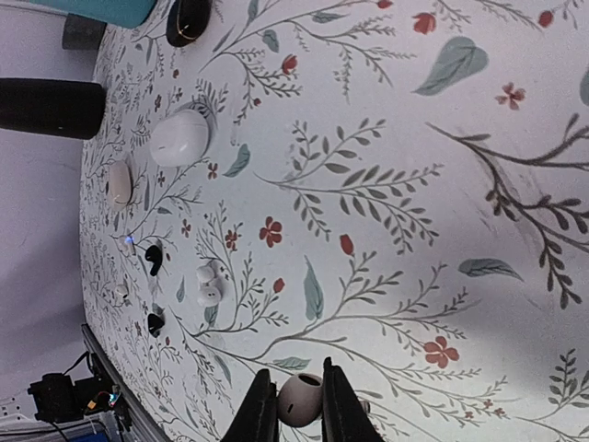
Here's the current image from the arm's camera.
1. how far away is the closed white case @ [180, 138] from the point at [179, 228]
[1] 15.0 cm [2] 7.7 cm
[2] 7.7 cm
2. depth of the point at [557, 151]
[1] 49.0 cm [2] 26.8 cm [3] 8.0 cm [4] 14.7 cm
[3] 8.0 cm
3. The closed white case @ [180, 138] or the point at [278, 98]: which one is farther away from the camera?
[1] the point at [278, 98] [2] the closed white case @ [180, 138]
[2] the closed white case @ [180, 138]
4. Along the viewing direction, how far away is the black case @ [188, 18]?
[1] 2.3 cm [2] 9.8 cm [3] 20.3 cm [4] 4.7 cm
[3] 20.3 cm
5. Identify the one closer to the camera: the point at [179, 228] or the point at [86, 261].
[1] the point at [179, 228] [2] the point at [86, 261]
[1] the point at [179, 228]
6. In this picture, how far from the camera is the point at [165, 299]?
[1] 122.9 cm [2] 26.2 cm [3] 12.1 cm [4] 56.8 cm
[2] 26.2 cm
